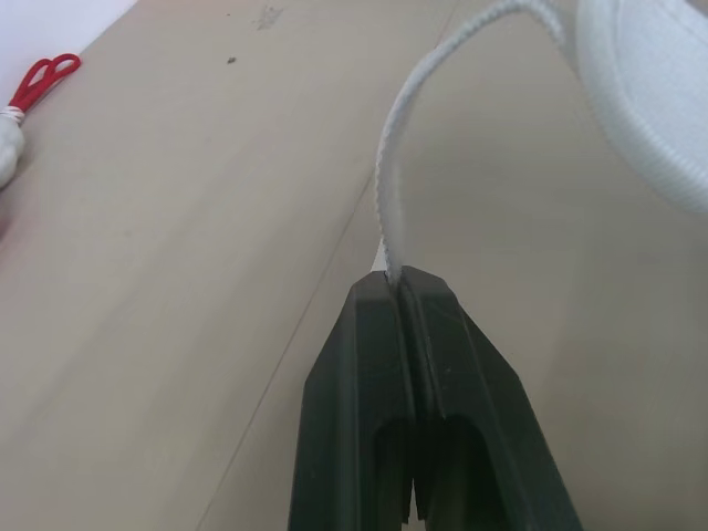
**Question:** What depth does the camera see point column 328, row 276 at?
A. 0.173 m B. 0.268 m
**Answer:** A.

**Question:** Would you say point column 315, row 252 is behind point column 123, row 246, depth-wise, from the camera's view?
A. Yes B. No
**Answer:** B.

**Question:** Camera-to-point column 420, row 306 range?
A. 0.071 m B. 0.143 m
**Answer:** A.

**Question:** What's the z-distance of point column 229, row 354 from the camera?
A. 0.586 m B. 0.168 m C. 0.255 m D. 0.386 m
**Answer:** B.

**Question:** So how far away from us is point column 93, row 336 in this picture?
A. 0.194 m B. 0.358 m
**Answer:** A.

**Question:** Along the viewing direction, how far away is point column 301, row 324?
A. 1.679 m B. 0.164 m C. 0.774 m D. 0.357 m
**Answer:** B.

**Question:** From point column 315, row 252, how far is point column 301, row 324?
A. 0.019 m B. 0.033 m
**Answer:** B.

